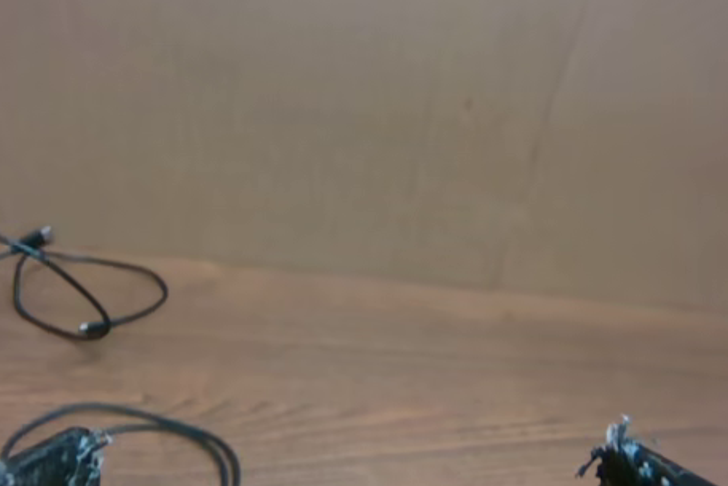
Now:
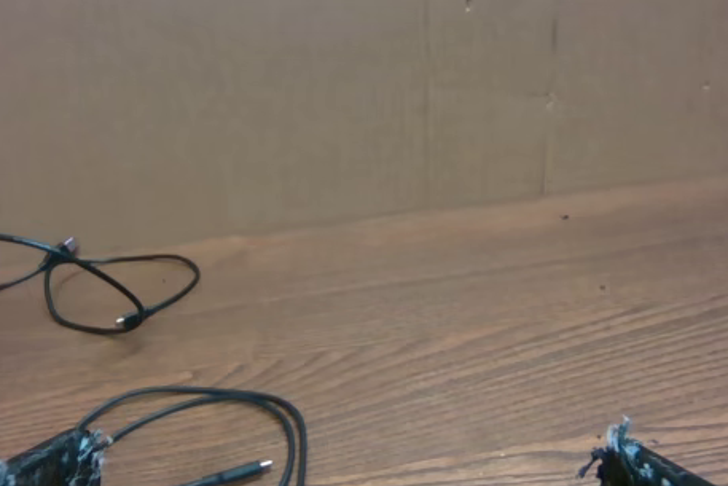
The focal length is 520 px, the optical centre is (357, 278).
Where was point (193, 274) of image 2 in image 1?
[161, 293]
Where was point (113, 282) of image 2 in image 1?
[80, 288]
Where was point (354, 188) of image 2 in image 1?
[329, 244]
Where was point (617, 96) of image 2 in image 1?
[578, 218]
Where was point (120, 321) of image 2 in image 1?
[83, 327]
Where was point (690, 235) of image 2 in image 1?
[613, 358]
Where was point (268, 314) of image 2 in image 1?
[225, 352]
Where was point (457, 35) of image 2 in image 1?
[453, 134]
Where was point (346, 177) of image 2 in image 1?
[325, 233]
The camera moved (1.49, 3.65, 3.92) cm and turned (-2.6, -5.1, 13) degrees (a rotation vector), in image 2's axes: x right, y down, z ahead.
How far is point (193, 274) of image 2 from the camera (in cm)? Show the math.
Same point in image 1: (161, 293)
Lens distortion: small
Corrected for the turn = (161, 293) rotated by (2.6, 5.1, -13) degrees = (218, 307)
Shift in y = 307 - 274 = 33 px
Pixels from centre = 307 - 278 = 29 px
Depth = (focal length * move down - pixels from centre * move ahead) / shift = (520 * 3.65 - 29 * 3.92) / 33 = (1898 - 113.68) / 33 = 1784.32 / 33 = 54.1 cm
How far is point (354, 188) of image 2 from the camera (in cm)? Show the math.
Same point in image 1: (329, 244)
Lens distortion: small
Corrected for the turn = (329, 244) rotated by (2.6, 5.1, -13) degrees = (365, 222)
Shift in y = 222 - 188 = 34 px
Pixels from centre = 222 - 278 = -56 px
Depth = (focal length * move down - pixels from centre * move ahead) / shift = (520 * 3.65 - (-56) * 3.92) / 34 = (1898 - (-219.52)) / 34 = 2117.52 / 34 = 62.3 cm
